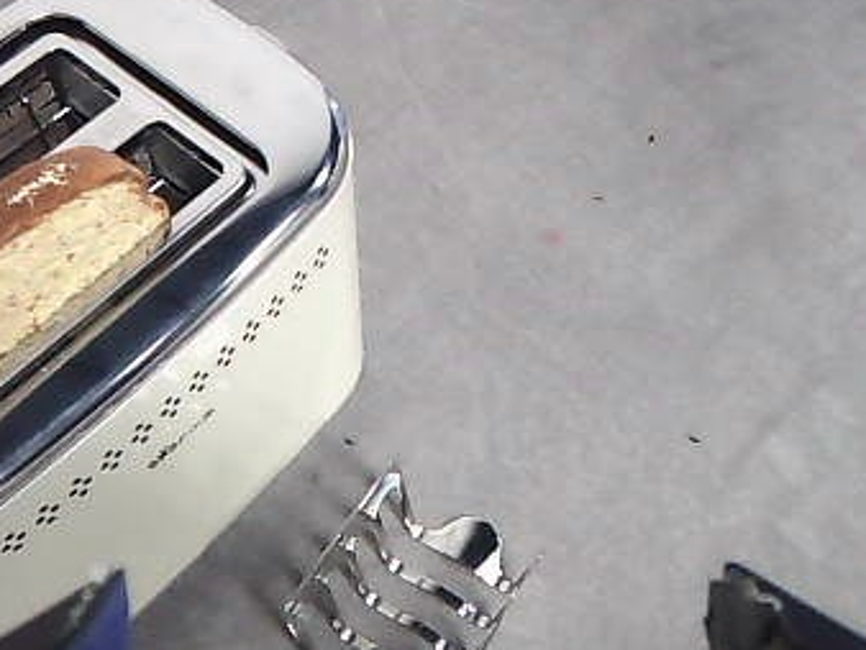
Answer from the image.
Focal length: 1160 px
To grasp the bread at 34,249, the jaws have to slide left.
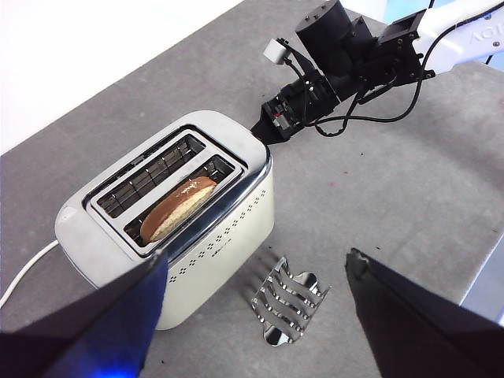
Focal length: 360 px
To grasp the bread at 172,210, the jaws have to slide left.
